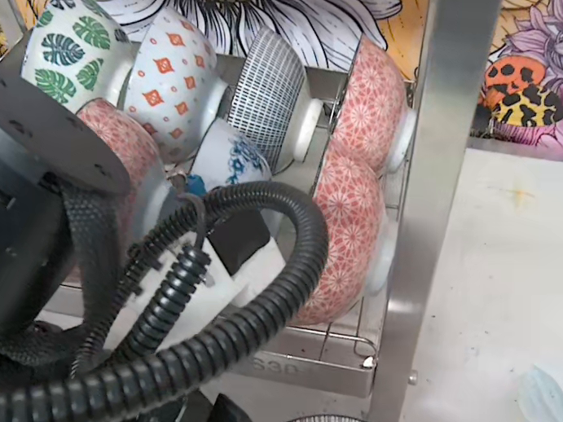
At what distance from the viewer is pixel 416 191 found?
8.60 inches

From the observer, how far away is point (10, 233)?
15.9cm

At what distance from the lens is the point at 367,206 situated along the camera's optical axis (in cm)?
30.8

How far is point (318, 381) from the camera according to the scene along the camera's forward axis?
0.318 meters

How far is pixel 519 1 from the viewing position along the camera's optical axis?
0.485 meters

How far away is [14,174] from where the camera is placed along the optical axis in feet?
0.513

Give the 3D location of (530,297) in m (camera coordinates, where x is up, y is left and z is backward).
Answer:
(-0.066, -0.198, -0.409)

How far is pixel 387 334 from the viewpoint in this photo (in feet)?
0.910

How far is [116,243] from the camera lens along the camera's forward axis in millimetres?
170

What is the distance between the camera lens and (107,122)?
1.162 ft

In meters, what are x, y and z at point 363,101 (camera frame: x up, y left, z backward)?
(0.067, -0.058, -0.382)

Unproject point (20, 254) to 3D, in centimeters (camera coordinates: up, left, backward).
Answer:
(-1.3, 7.1, -16.1)

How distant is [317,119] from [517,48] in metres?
0.220
